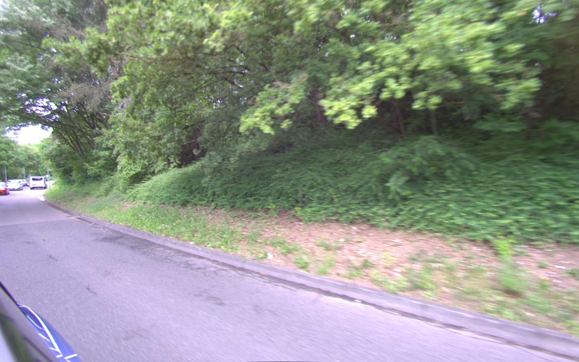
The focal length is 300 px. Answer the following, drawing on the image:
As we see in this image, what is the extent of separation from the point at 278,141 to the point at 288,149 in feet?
4.06

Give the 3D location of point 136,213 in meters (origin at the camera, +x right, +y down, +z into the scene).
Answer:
(-5.08, 1.11, 10.30)

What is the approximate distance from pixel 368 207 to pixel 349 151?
7.00 ft

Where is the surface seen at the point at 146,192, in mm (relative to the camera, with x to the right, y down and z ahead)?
(-5552, 473, 12076)

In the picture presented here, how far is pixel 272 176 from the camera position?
26.7 ft

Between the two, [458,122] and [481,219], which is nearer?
[481,219]

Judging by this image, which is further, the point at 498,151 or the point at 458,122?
the point at 458,122

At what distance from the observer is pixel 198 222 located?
7905 mm

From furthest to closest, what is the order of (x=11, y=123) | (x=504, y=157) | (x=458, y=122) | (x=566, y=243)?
(x=11, y=123) > (x=458, y=122) > (x=504, y=157) > (x=566, y=243)

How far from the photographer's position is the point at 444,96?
12.7ft

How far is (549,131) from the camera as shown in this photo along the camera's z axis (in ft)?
16.5

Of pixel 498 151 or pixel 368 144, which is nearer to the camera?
pixel 498 151

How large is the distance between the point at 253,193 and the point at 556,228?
6.03 metres

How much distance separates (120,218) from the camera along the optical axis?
10.1 m

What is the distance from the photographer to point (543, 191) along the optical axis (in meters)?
4.21

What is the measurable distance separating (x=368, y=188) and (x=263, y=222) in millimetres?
2521

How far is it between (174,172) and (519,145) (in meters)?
11.4

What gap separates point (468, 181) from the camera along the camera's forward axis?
513 centimetres

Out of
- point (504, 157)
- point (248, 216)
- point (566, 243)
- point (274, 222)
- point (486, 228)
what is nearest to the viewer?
point (566, 243)

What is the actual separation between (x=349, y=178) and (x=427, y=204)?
1937 millimetres

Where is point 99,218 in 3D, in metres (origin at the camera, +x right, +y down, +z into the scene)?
(-6.99, 1.40, 11.32)

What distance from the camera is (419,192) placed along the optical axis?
5290 millimetres

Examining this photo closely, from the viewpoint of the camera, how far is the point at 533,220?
4.16 metres
